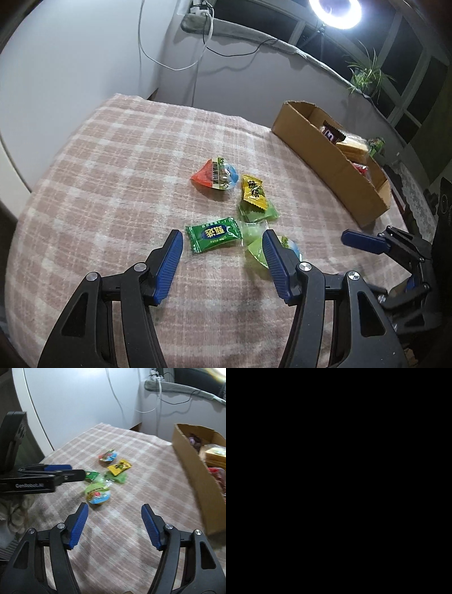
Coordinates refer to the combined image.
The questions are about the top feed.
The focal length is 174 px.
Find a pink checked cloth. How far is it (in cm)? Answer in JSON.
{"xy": [118, 175], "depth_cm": 15.7}
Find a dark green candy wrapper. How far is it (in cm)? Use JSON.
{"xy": [214, 234], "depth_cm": 14.4}
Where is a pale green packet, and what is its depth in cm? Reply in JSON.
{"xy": [259, 214], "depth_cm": 17.5}
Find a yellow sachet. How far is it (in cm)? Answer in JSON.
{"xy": [254, 192], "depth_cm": 18.5}
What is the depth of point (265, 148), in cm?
26.0
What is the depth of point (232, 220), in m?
0.161
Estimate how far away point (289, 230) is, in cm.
17.9
